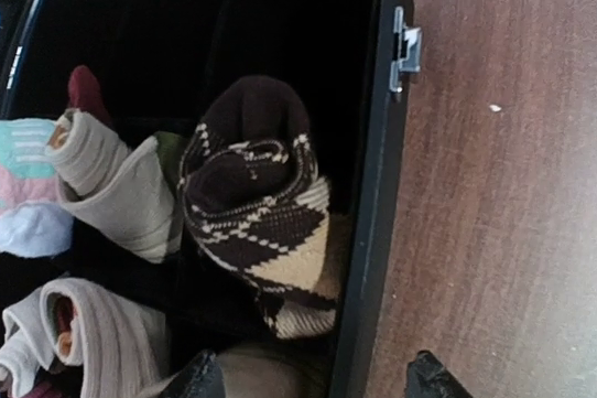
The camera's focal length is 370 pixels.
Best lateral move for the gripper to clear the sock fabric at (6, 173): right.
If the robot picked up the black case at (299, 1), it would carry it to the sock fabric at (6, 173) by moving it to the left in the frame.
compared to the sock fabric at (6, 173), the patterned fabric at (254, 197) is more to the right in this shot.
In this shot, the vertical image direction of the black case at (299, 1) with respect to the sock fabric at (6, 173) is up.
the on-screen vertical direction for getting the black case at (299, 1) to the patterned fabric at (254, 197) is down
